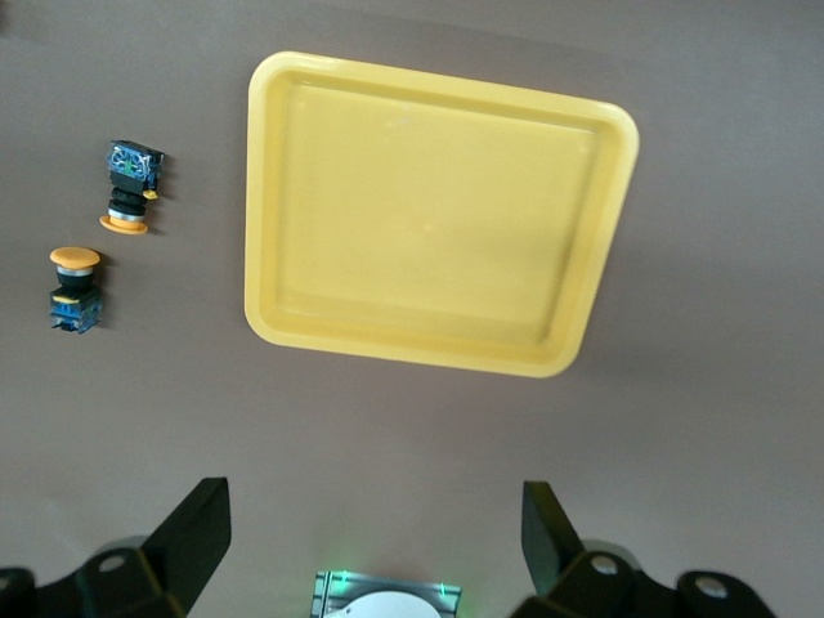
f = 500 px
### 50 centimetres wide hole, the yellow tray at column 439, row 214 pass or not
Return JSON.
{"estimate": true}

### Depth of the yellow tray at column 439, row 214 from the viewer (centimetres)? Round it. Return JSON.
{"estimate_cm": 48}

